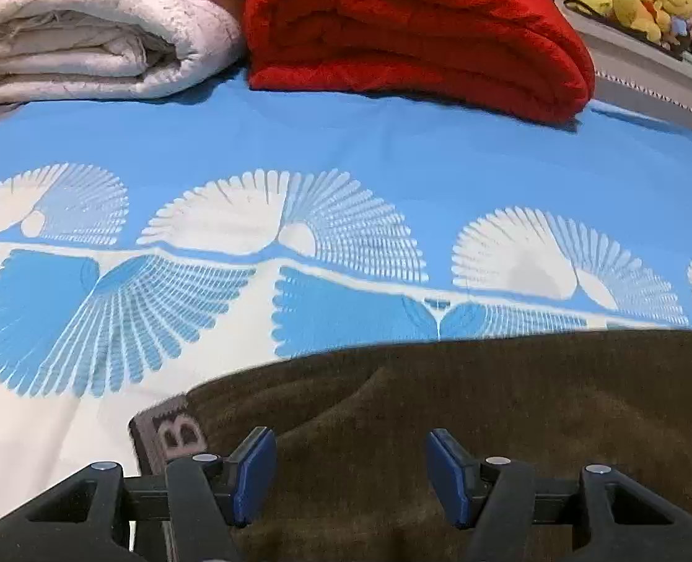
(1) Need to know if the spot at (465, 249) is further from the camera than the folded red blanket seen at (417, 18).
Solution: No.
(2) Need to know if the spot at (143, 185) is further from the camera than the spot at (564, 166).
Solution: No.
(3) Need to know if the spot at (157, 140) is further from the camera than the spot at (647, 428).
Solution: Yes.
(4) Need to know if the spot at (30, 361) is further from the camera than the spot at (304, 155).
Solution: No.
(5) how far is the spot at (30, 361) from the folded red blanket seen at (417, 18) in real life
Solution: 24.9 inches.
